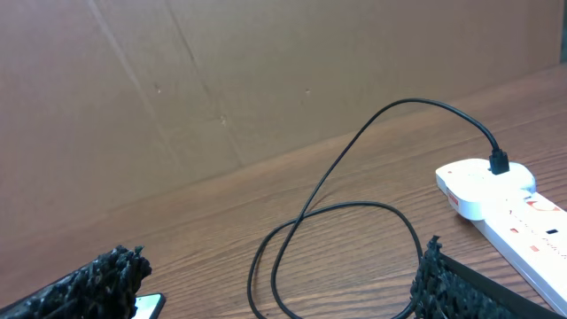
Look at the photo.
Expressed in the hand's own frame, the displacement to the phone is 17 cm to the left, 25 cm down and 18 cm forward.
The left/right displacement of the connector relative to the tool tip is 20 cm to the right.
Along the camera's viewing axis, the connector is 26 cm out.
